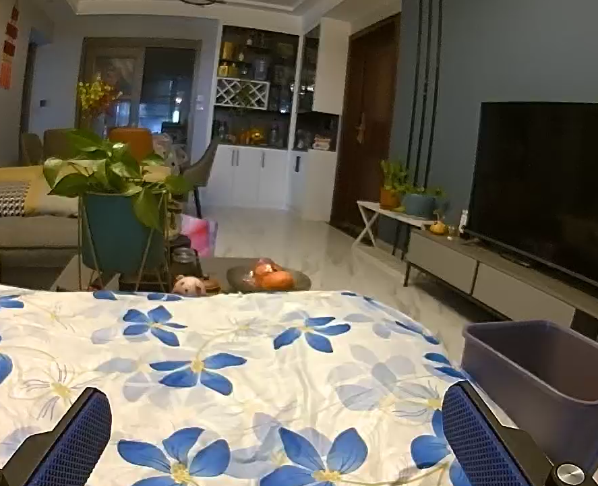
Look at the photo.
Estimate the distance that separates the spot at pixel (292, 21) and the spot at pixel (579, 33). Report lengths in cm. 370.9 cm.
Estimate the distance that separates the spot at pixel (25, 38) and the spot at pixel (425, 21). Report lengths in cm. 380.8 cm.
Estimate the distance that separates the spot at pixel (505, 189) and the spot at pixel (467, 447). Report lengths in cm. 225.1 cm.
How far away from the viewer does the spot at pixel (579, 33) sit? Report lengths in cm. 156.1 cm.
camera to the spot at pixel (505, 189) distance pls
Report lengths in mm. 2034 mm.
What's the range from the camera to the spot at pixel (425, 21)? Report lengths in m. 2.896 m.
